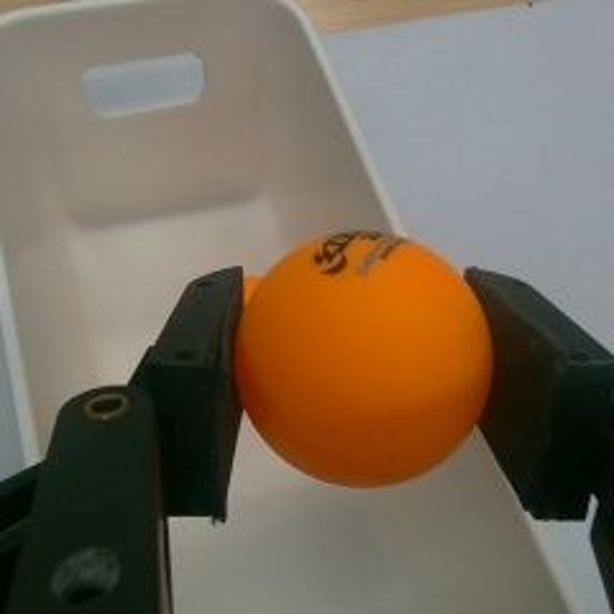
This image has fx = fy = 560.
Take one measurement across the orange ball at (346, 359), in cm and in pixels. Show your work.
True size ~ 3.9 cm
Opposite edges: (236, 359), (492, 359)
Size in the image = 492 - 236 = 256 px
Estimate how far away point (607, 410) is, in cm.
7.4
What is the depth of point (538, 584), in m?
0.12
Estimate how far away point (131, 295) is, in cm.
22.6
